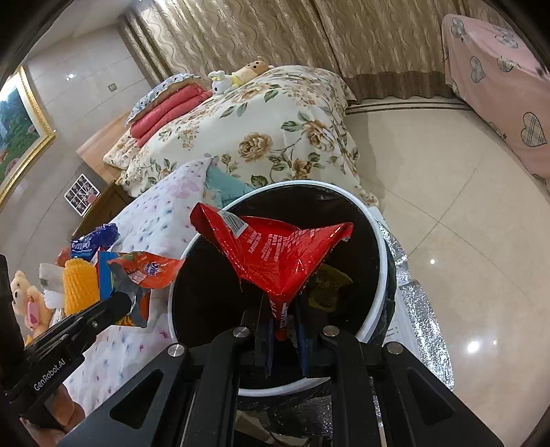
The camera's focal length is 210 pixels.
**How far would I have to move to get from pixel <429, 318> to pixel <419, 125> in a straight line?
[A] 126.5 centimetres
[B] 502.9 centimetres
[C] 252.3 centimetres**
A

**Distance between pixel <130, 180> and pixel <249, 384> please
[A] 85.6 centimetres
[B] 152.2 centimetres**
B

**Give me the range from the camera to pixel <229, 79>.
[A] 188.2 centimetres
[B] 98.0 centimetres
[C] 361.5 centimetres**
B

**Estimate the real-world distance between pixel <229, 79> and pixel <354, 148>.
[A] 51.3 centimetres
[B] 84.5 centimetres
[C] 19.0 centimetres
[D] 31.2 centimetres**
B

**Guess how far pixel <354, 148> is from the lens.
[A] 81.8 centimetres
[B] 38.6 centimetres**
A

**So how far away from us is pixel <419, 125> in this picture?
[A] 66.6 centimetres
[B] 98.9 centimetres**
B

